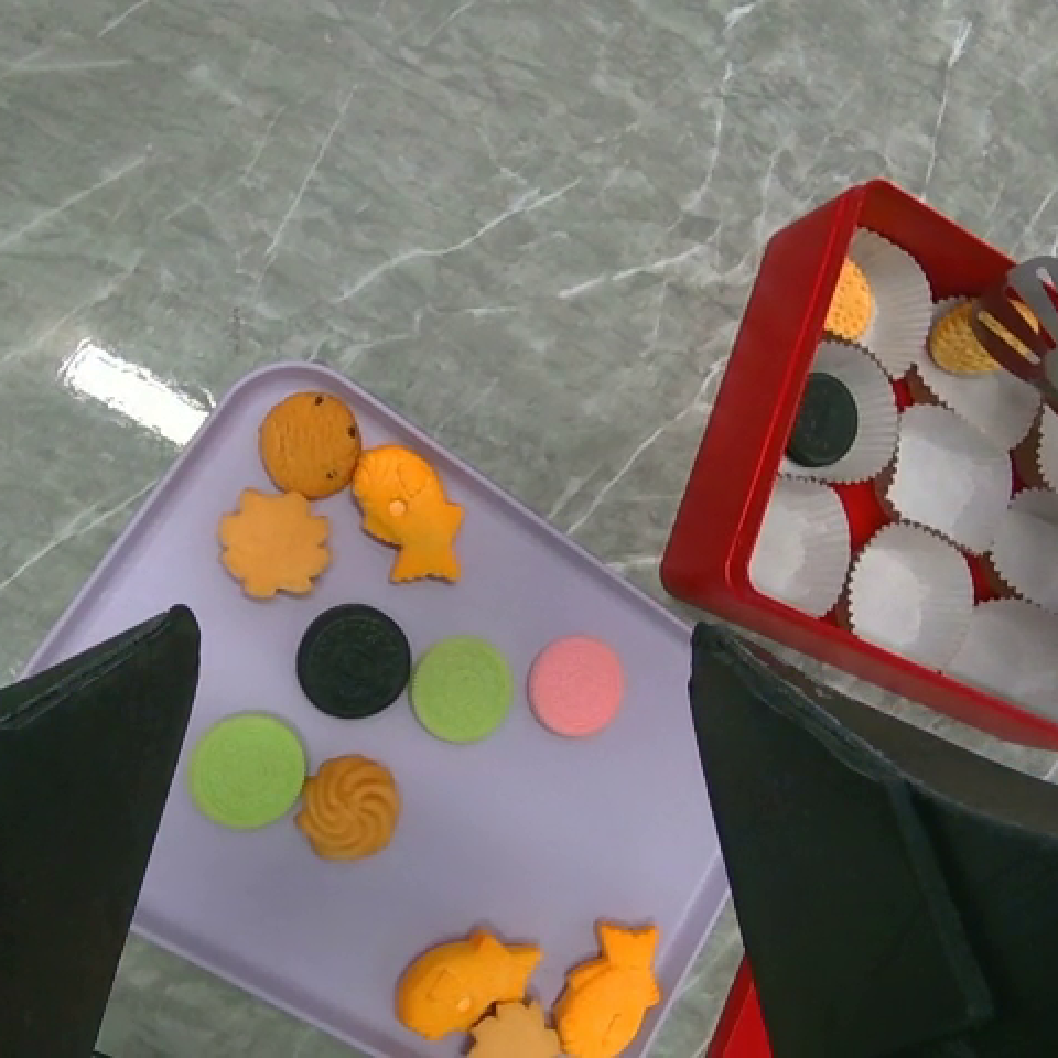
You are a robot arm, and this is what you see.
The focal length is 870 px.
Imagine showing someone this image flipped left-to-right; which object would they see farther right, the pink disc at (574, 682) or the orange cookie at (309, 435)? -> the orange cookie
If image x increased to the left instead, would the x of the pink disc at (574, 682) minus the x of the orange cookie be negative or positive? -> negative
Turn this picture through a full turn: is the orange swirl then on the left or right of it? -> left
